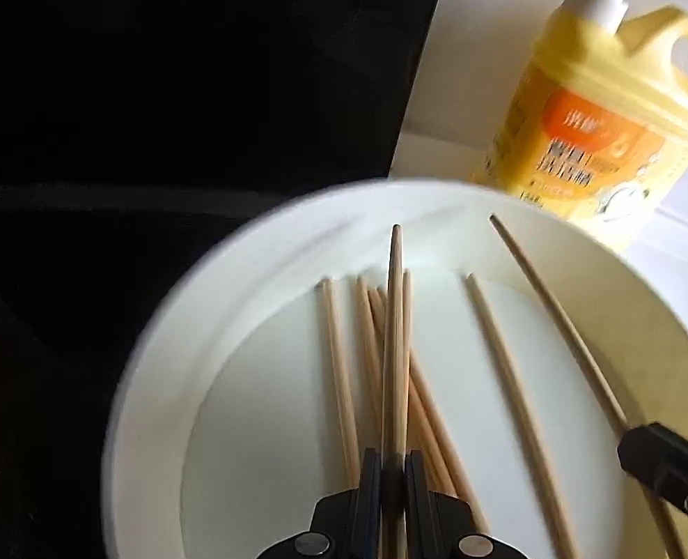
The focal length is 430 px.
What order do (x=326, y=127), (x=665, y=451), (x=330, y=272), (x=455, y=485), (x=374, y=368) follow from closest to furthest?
(x=665, y=451) < (x=455, y=485) < (x=374, y=368) < (x=330, y=272) < (x=326, y=127)

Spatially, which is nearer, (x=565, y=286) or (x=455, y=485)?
(x=455, y=485)

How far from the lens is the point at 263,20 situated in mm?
199

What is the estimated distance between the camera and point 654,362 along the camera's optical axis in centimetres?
19.9

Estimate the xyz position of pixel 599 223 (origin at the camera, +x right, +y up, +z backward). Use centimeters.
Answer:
(18.0, 4.7, -26.7)

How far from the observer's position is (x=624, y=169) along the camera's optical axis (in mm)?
227

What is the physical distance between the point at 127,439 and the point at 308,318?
0.377 feet

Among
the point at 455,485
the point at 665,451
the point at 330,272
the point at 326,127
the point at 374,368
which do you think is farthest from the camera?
the point at 326,127

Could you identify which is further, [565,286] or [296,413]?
[565,286]

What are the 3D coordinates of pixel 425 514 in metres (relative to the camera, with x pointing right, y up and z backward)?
(0.017, -0.050, -0.081)

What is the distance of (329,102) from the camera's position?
23.8 centimetres

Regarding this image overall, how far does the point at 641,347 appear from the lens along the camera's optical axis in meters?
0.206

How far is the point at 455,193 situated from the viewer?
21.6 cm

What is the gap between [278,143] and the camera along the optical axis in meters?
0.262

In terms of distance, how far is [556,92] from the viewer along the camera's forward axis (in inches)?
8.00

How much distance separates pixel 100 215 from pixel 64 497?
0.211m

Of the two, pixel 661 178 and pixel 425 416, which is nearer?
pixel 425 416

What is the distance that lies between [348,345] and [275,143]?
0.139 metres

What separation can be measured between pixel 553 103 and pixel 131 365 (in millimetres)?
241

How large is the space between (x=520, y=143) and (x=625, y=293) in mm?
110

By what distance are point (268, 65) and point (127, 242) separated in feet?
0.491

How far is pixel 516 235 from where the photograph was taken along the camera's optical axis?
227 mm

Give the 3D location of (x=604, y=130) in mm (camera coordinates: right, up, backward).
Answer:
(148, 96, -209)
